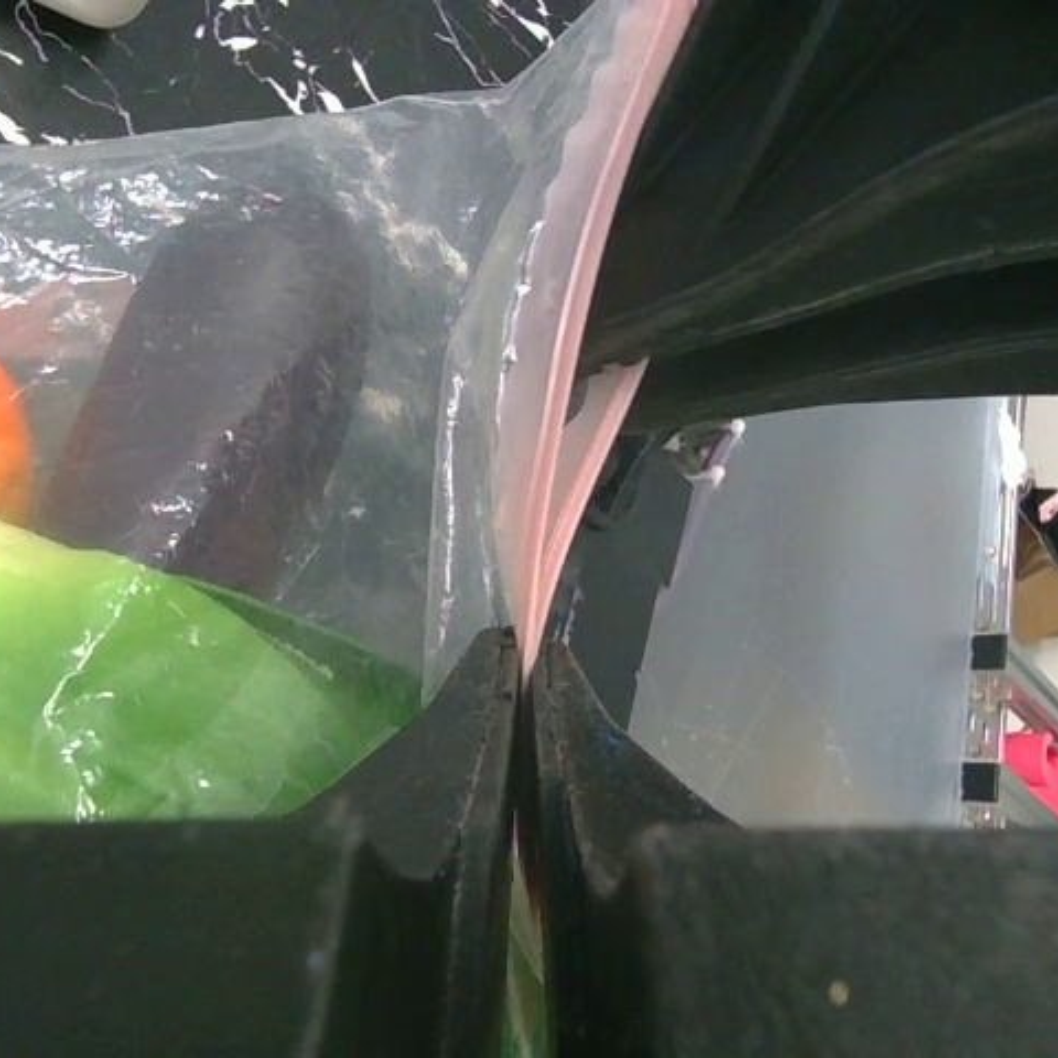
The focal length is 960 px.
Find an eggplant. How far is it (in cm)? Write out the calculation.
Location: (186, 486)
Edges: (113, 335), (344, 438)
Apparent size = √((344 - 113)² + (438 - 335)²) = 253 px
Actual size ≈ 8.8 cm
Depth = focal length · actual size / apparent size = 960 · 8.8 / 253 = 33.4 cm
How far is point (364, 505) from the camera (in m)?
0.364
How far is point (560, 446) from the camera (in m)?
0.142
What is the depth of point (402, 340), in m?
0.389
